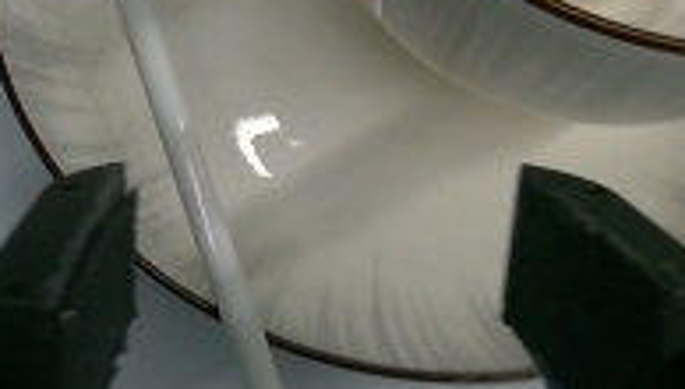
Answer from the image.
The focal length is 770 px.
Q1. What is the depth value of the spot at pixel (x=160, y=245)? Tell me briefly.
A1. About 14.0 centimeters.

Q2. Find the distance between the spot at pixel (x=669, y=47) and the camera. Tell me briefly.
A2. Close to 11.0 centimeters.

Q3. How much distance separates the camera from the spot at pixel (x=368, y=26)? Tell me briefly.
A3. It's roughly 18.1 centimeters from the lens.

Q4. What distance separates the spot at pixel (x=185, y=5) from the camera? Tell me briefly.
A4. Maybe 17.5 centimeters.

